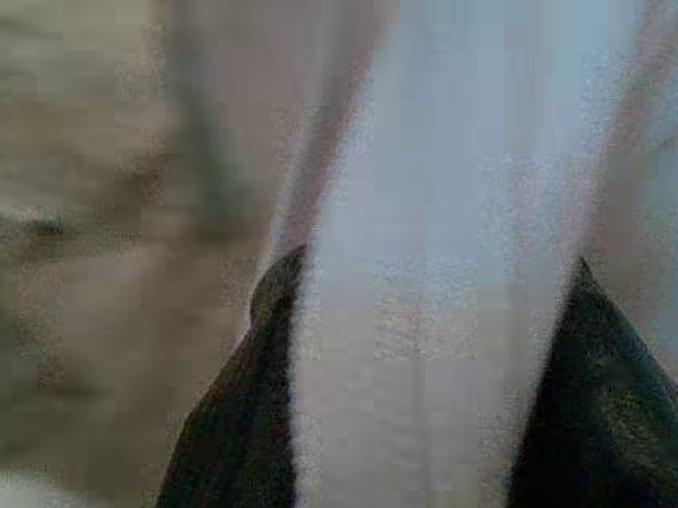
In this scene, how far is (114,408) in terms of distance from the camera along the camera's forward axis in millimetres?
867

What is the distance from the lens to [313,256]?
2.53 inches

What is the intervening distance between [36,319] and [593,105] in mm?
982

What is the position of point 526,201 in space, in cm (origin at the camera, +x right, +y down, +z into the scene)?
(1.8, -0.5, 6.2)

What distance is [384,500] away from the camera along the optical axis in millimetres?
57

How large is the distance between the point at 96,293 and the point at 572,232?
956 millimetres

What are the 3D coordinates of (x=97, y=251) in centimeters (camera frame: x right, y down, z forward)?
(-35.7, -0.4, 97.9)

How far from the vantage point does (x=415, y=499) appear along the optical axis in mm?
57

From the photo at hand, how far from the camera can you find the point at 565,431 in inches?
2.24

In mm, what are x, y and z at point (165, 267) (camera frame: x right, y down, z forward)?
(-250, 19, 954)

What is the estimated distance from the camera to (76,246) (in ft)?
3.242

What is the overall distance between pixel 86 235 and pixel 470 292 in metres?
1.017

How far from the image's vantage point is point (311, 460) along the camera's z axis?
58 mm

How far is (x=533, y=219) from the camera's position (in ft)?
0.202

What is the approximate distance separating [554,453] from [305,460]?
0.88 inches

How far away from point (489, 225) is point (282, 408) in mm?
26

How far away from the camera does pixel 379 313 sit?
0.061 m

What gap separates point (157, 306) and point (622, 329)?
91.0cm
